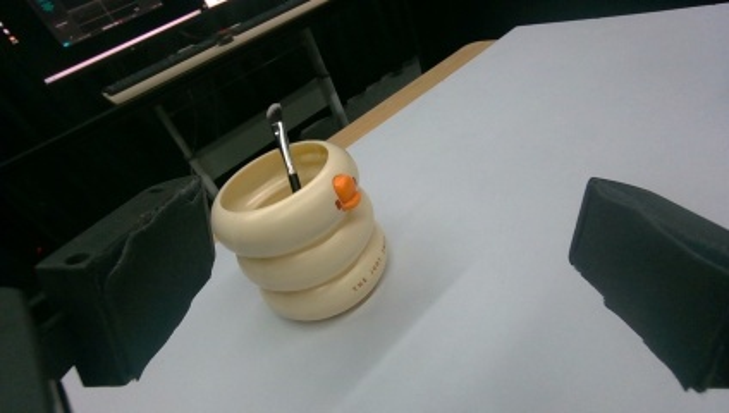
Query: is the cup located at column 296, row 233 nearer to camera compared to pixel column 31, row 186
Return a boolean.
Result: True
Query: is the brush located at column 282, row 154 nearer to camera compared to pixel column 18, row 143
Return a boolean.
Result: True
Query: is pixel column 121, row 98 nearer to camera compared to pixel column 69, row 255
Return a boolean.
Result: False
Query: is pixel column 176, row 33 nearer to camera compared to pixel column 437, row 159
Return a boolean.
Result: False
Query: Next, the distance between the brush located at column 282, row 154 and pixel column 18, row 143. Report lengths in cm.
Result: 183.8
